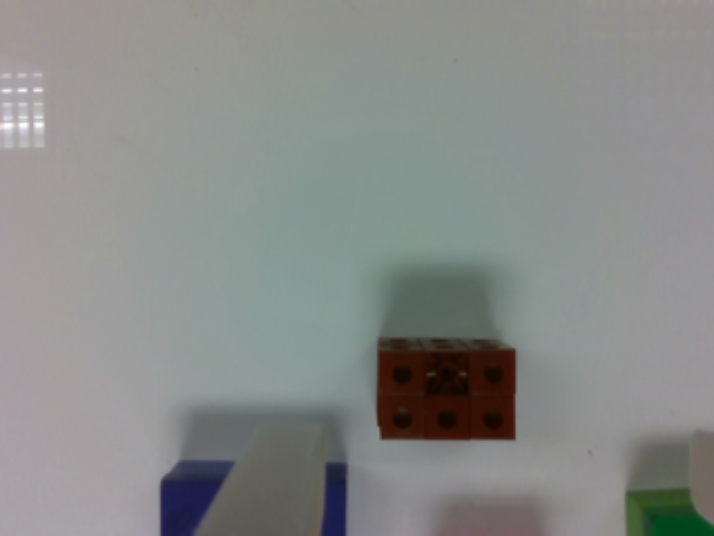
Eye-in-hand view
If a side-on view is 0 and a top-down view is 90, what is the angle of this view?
87 degrees
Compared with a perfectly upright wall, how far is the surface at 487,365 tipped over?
84 degrees
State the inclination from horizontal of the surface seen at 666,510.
88 degrees
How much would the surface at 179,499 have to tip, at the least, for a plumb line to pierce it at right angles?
2 degrees
